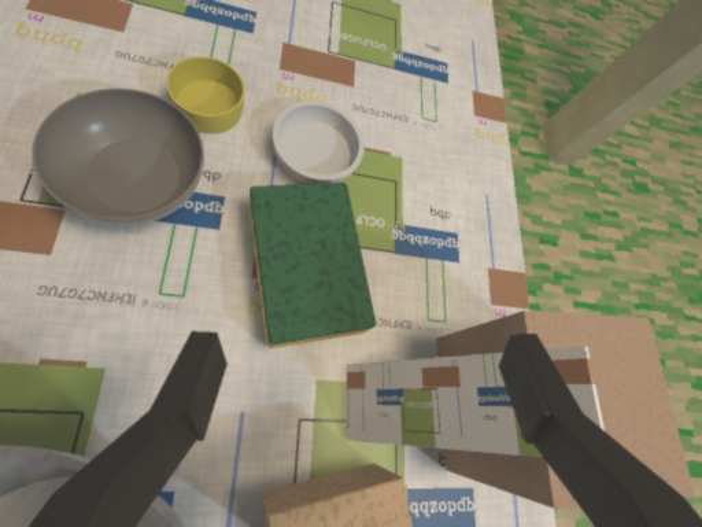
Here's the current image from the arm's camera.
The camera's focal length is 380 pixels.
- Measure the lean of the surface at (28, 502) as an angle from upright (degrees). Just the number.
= 90
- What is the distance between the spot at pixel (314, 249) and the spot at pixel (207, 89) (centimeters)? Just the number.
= 15.2
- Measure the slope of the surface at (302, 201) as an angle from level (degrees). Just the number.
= 0
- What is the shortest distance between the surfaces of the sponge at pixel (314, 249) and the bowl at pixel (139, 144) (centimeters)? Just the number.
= 3.0
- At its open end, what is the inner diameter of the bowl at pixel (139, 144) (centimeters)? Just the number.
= 8.6
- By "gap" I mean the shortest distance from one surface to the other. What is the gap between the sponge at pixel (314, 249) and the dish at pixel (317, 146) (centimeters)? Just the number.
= 0.7
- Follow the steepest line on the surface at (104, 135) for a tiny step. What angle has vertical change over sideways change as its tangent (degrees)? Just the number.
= 38
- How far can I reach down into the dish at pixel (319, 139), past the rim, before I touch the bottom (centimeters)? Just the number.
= 1.4
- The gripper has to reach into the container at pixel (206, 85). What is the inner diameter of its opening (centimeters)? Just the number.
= 4.7
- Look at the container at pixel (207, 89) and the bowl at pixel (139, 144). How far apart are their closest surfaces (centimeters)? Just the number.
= 0.7
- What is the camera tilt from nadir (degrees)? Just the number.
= 24
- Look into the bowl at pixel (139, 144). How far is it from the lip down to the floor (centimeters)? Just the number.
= 2.7
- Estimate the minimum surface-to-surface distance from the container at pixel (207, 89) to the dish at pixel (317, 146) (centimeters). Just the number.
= 2.5
